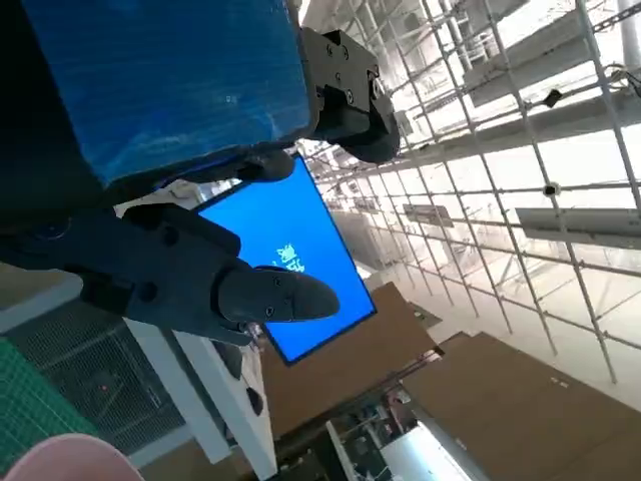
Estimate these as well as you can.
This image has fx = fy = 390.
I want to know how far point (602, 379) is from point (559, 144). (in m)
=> 1.63
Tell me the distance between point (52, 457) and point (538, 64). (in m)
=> 2.77
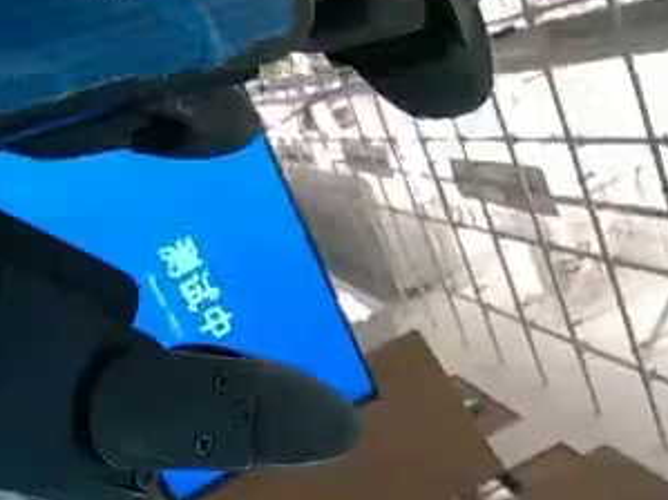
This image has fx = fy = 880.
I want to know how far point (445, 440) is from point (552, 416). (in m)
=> 1.20
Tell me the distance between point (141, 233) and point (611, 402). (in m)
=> 3.51
